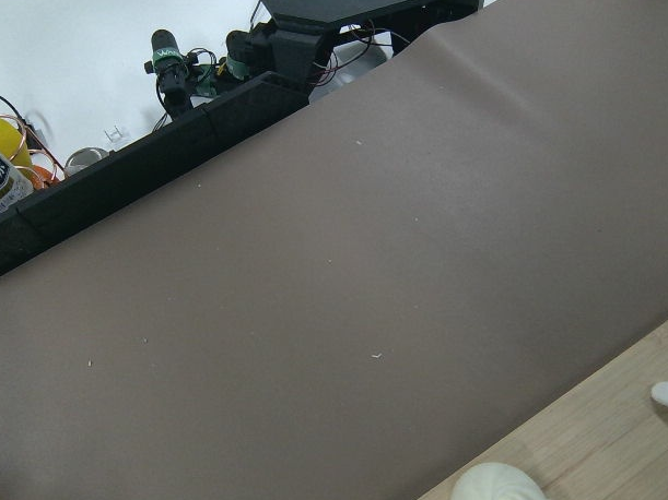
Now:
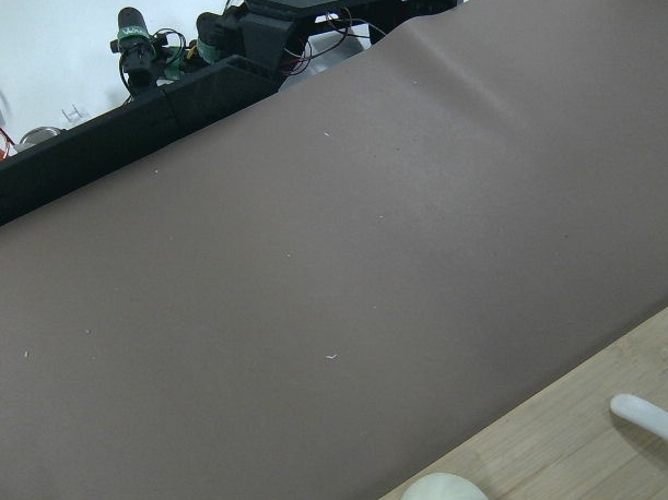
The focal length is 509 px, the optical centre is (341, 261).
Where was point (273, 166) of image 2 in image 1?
[310, 175]
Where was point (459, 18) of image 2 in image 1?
[481, 22]
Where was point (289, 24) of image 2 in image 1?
[317, 38]
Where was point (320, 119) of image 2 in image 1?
[352, 128]
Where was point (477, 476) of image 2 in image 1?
[525, 465]
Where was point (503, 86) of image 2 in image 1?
[528, 87]
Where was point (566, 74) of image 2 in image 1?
[590, 72]
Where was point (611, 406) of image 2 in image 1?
[652, 394]
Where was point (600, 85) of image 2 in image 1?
[624, 81]
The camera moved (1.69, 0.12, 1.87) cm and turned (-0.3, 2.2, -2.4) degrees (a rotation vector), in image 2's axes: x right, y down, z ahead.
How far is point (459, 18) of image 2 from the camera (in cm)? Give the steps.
Match in image 1: (481, 22)
Lens distortion: small
With the camera's turn undone = (481, 22) rotated by (0.3, -2.2, 2.4) degrees = (470, 27)
Disparity in x = 470 - 459 = 11 px
Pixels from centre = 470 - 341 = 129 px
Depth = (focal length * move right - pixels from centre * move ahead) / disparity = (509 * 1.69 - 129 * 1.87) / 11 = (860.21 - 241.23) / 11 = 618.98 / 11 = 56.3 cm
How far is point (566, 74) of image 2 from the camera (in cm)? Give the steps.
Match in image 1: (590, 72)
Lens distortion: small
With the camera's turn undone = (590, 72) rotated by (0.3, -2.2, 2.4) degrees = (574, 82)
Disparity in x = 574 - 566 = 8 px, too small to triangulate
Depth ~ 51.3 cm
